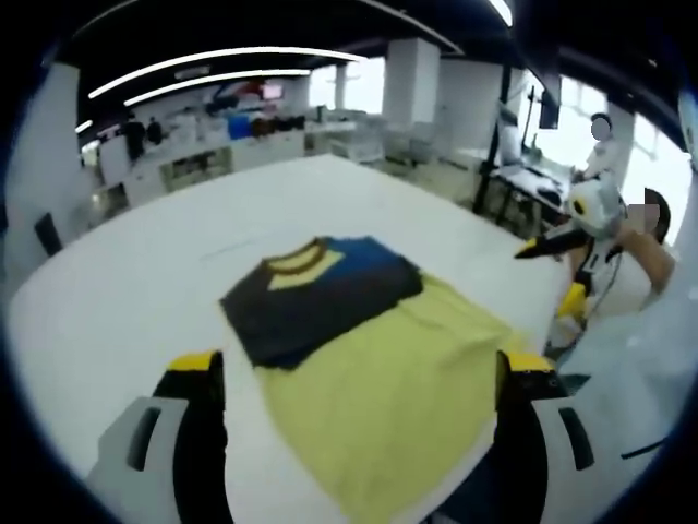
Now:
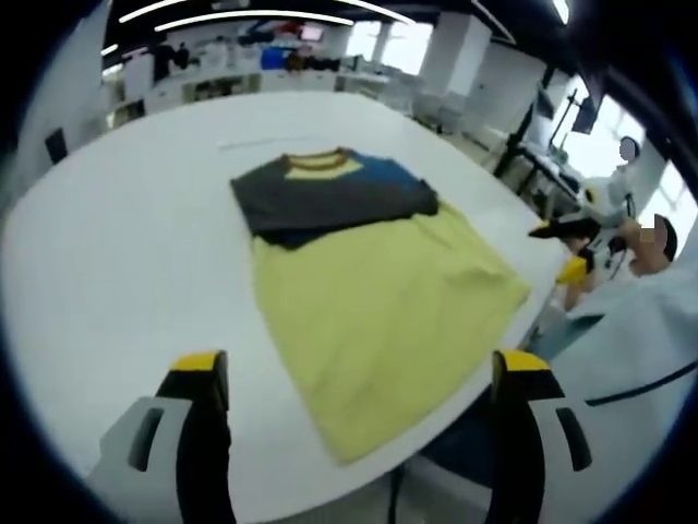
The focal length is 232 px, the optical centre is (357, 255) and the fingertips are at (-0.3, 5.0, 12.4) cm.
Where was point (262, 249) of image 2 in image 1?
[264, 376]
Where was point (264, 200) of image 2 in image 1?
[254, 319]
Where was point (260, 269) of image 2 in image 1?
[267, 397]
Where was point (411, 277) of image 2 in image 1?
[405, 373]
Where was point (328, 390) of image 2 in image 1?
[349, 485]
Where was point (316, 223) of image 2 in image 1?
[308, 340]
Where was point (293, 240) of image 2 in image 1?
[291, 360]
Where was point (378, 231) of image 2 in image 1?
[367, 330]
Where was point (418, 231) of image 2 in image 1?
[405, 319]
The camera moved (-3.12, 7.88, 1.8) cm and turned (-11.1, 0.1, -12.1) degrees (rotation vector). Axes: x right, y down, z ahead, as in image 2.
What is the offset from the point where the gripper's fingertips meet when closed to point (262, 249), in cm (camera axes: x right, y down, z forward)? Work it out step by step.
Match in image 1: (264, 376)
Lens distortion: too large to triangulate
Estimated depth ≈ 24.3 cm
Right of the camera ≈ -10.6 cm
Down from the camera ≈ -0.6 cm
From the fingertips = (right, down, depth) − fingertips = (-10.6, -0.6, 24.3) − (-0.3, 5.0, 12.4) = (-10.3, -5.6, 11.9) cm
Between the fingers? no
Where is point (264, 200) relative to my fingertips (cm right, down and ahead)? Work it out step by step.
Match in image 1: (254, 319)
Lens distortion: too large to triangulate
Estimated depth ≈ 29.5 cm
Right of the camera ≈ -12.8 cm
Down from the camera ≈ -7.5 cm
From the fingertips = (right, down, depth) − fingertips = (-12.8, -7.5, 29.5) − (-0.3, 5.0, 12.4) = (-12.5, -12.5, 17.1) cm
Between the fingers? no
